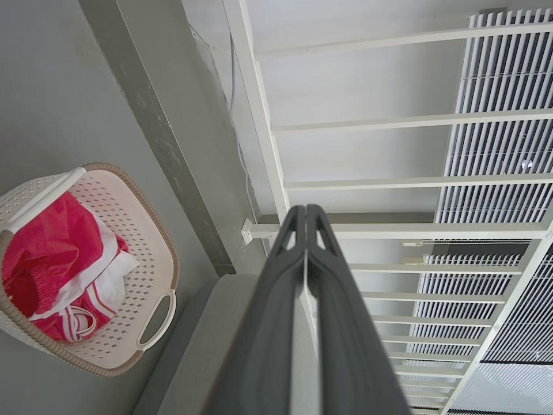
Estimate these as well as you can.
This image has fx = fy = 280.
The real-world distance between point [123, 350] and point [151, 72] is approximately 20.6 inches.
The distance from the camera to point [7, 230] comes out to 10.9 inches.
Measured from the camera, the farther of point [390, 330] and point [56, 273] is point [390, 330].
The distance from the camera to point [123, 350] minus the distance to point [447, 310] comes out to -27.3 inches.
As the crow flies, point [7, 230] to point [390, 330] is 57.7 inches.
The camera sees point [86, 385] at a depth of 20.1 inches.
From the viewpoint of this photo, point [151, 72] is 23.1 inches away.
